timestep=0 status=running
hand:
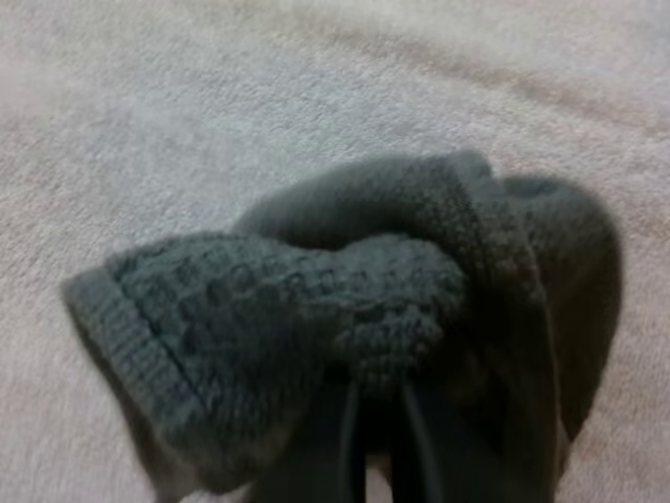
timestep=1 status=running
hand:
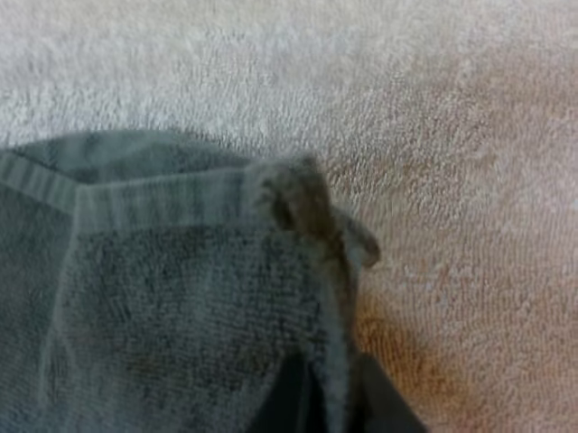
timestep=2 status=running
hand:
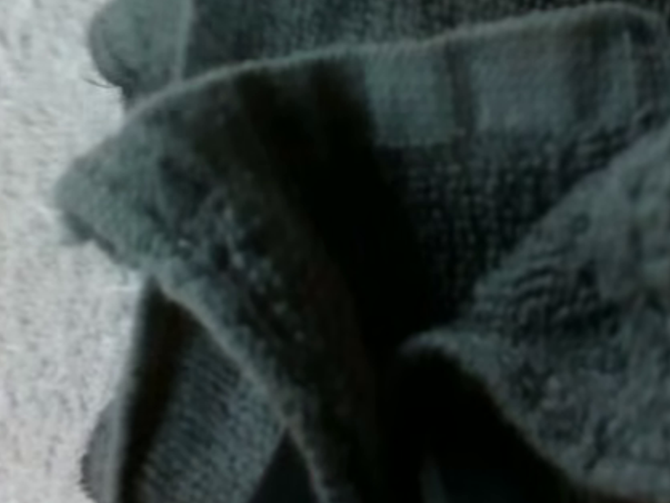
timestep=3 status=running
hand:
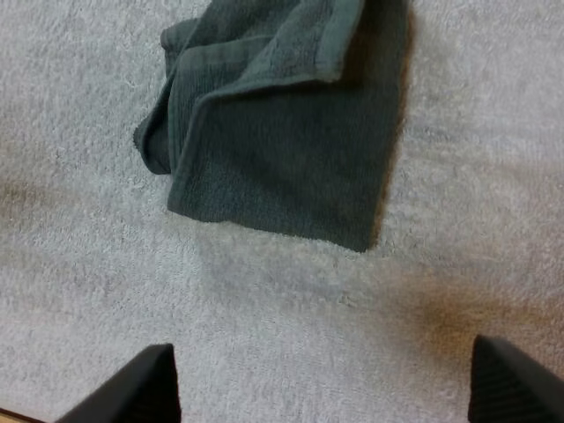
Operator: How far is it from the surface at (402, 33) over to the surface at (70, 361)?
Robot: The distance is about 0.293 m.
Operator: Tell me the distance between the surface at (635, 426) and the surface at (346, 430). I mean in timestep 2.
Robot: roughly 0.040 m
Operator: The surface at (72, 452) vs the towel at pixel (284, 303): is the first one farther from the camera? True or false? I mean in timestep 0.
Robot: True.
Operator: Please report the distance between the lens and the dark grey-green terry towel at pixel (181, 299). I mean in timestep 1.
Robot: The depth is 0.166 m.
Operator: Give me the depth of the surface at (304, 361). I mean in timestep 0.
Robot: About 0.114 m from the camera.
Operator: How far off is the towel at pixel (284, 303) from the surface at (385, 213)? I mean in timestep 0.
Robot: About 0.031 m.
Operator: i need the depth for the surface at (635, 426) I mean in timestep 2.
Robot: Estimated at 0.132 m.
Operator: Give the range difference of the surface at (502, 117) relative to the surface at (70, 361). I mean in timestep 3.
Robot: Roughly -0.073 m.
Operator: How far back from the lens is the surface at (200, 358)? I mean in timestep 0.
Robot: That's 0.117 m.
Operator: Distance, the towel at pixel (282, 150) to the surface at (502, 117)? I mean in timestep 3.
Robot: It's about 0.120 m.
